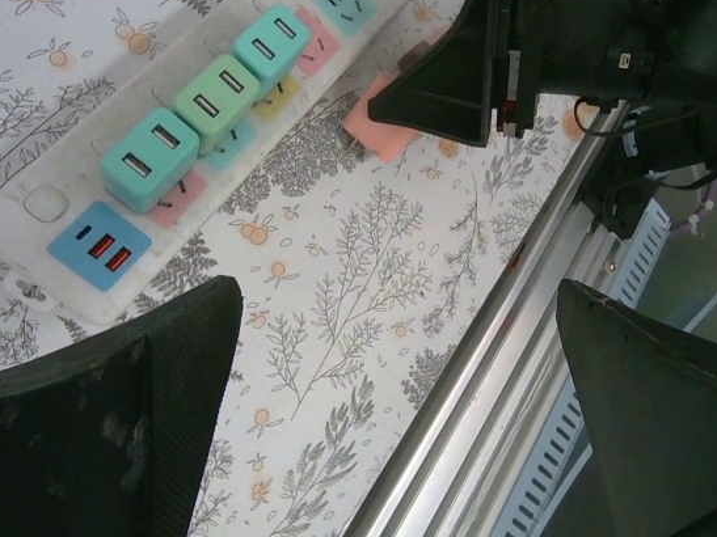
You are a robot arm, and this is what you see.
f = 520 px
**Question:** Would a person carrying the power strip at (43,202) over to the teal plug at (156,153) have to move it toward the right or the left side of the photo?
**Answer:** right

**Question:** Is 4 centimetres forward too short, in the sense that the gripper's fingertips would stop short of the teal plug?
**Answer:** yes

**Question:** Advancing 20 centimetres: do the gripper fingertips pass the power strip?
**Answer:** yes

